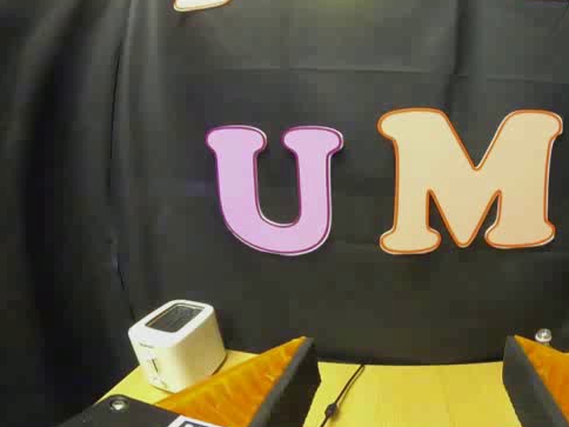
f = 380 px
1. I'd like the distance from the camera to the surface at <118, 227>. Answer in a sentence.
I'd estimate 89.1 cm.
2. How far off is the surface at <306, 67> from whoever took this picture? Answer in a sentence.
I'd say 68.7 cm.
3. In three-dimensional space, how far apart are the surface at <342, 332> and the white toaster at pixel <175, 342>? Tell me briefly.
approx 34.5 cm
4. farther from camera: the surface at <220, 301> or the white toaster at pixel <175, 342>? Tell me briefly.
Farther: the surface at <220, 301>
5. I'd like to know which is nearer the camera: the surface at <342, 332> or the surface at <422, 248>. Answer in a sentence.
The surface at <422, 248> is closer to the camera.
